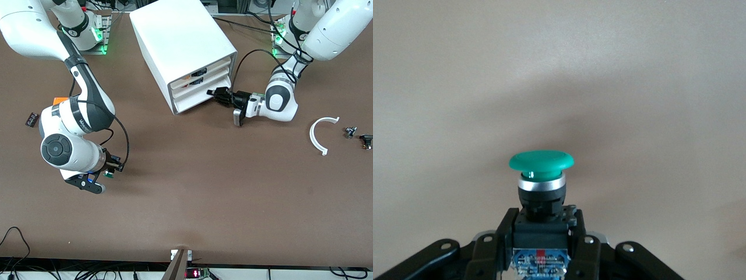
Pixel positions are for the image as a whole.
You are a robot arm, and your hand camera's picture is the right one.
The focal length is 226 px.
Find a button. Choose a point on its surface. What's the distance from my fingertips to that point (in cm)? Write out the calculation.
Where the fingertips would meet: at (546, 223), depth: about 16.4 cm
Button: at (541, 161), depth: about 12.8 cm
Forward = object depth - fingertip depth = 12.8 - 16.4 = -3.6 cm
Right of the fingertips: about 0.0 cm
Down from the fingertips: about -4.8 cm
Distance = sqrt(forward^2 + right^2 + down^2) = sqrt((-3.6)^2 + 0.0^2 + (-4.8)^2) = 6.0 cm
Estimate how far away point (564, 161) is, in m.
0.132
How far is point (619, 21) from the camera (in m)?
0.261
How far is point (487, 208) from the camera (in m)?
0.334
